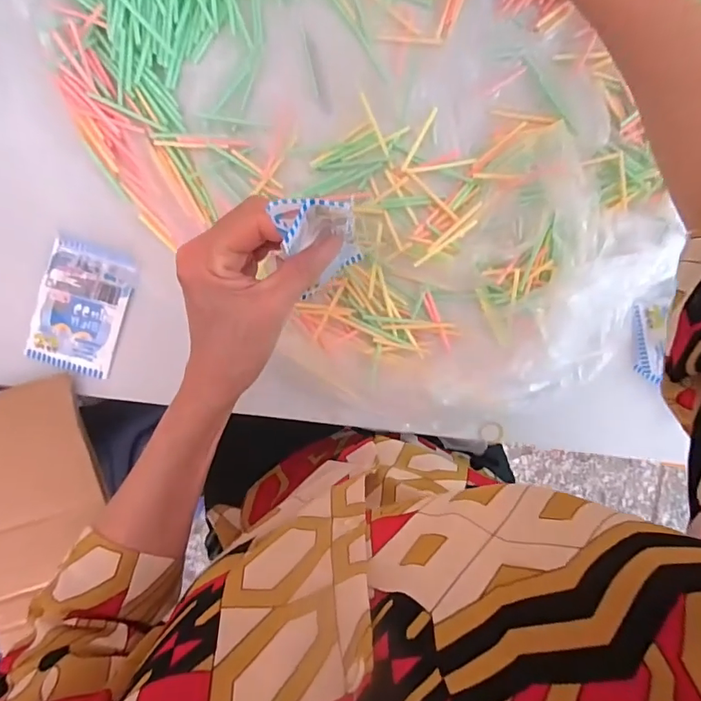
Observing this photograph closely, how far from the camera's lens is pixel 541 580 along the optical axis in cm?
22.0

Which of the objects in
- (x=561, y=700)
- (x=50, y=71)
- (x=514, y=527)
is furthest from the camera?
(x=50, y=71)

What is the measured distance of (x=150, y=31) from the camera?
0.38m

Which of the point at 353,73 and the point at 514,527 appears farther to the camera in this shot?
the point at 353,73

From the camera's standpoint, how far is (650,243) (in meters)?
0.41

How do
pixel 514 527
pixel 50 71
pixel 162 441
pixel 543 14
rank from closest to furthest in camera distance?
1. pixel 514 527
2. pixel 162 441
3. pixel 50 71
4. pixel 543 14

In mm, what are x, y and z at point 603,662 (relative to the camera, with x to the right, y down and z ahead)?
(100, 124, 189)

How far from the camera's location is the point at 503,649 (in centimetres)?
20.9

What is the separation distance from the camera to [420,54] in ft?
1.29

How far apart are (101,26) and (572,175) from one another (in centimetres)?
39.1

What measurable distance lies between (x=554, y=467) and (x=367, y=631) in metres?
1.05

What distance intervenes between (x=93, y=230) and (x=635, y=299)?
45.8 cm

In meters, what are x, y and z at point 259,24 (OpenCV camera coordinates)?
(-0.074, -0.266, 0.388)

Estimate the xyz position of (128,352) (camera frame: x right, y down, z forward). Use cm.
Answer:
(-19.0, 0.1, 40.7)

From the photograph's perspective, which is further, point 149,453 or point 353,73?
point 353,73

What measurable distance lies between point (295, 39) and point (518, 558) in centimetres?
41.4

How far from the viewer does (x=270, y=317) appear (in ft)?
0.89

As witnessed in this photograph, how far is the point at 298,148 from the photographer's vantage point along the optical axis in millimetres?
397

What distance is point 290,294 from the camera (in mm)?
270

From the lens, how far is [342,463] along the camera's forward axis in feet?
1.33

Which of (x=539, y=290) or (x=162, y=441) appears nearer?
(x=162, y=441)

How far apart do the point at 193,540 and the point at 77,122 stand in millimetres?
425

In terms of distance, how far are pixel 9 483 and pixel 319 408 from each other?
26.3cm
